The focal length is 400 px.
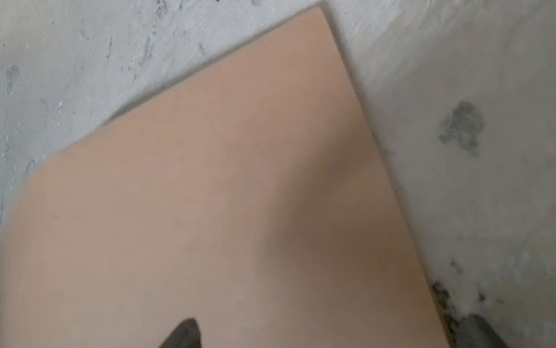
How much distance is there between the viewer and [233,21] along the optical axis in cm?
15.5

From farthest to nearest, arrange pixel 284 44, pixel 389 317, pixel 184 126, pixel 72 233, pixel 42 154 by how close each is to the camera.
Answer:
pixel 42 154, pixel 72 233, pixel 184 126, pixel 284 44, pixel 389 317

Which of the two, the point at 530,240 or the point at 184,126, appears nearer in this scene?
the point at 530,240

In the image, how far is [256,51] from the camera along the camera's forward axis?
144 millimetres

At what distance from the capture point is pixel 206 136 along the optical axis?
16.1 centimetres

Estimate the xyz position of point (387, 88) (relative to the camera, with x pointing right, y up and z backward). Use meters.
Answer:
(0.033, 0.024, -0.114)

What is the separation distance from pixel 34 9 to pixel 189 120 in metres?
0.170

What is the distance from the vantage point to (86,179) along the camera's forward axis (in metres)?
0.209

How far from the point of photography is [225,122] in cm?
15.4

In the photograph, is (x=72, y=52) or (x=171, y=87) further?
(x=72, y=52)

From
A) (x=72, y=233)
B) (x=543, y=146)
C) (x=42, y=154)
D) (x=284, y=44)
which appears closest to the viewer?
(x=543, y=146)

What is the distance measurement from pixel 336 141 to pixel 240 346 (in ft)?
0.236

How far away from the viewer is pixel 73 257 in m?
0.211

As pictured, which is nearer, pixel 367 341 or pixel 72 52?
pixel 367 341

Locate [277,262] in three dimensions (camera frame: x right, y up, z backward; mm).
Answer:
(1, -26, -138)

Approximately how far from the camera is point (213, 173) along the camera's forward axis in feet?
0.521

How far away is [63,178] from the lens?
21.9cm

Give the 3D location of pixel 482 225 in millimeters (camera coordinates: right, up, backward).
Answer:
(52, -12, -98)

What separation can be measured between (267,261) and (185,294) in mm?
40

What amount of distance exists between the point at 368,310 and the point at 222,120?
8.2cm

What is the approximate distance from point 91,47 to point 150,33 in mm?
49

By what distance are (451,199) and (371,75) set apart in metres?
0.041

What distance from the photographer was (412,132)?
0.110 m
